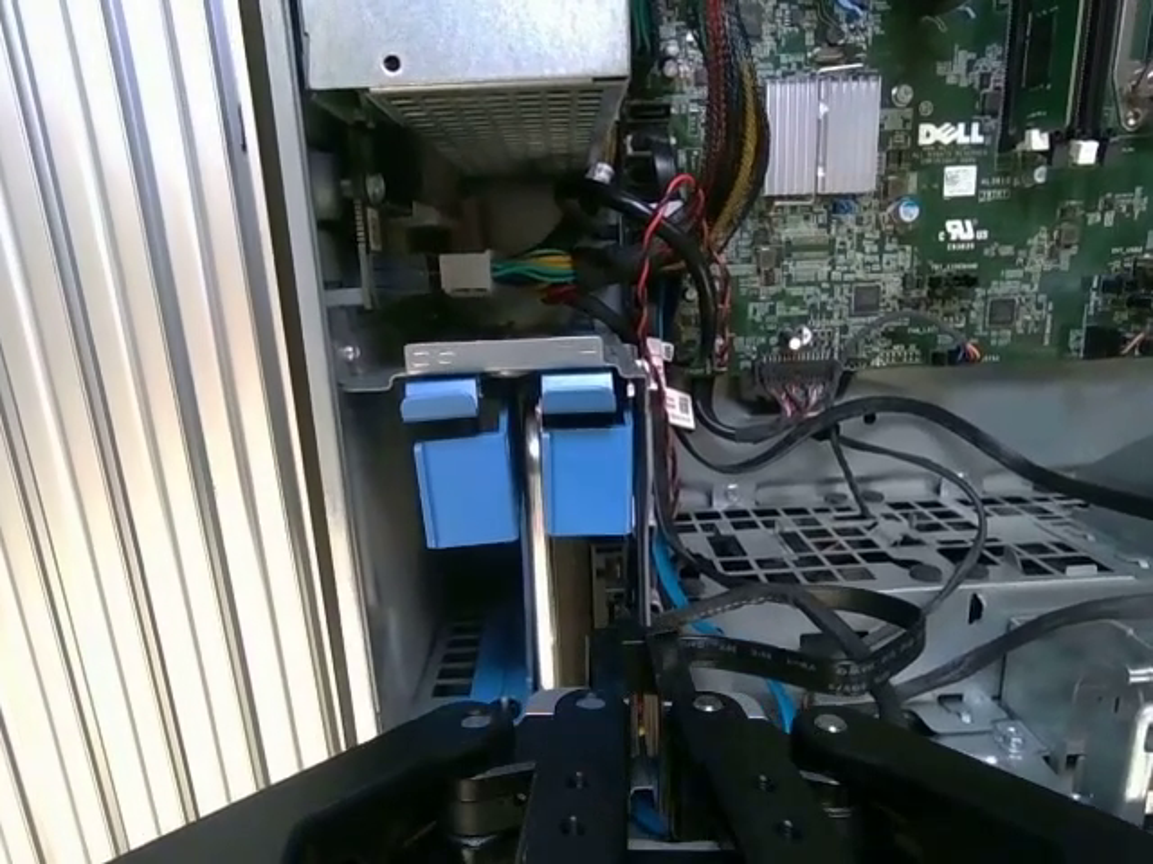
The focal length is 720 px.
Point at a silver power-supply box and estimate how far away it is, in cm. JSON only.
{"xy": [507, 85], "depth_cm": 14.0}
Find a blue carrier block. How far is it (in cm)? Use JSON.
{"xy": [471, 508], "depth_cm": 16.9}
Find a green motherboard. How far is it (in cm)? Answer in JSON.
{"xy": [1002, 224], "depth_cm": 29.3}
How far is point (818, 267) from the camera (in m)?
0.294
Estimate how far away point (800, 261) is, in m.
0.293
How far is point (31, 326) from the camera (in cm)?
30.0
